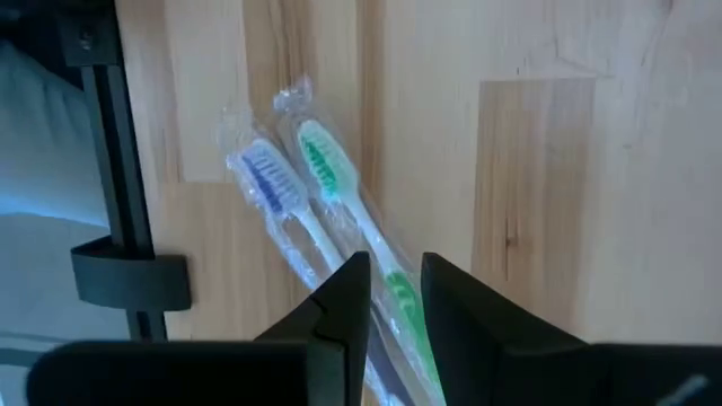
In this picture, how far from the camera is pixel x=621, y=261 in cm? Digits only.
13.2

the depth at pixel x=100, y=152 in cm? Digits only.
15.9

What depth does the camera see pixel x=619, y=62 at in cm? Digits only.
11.7

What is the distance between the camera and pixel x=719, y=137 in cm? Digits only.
11.7

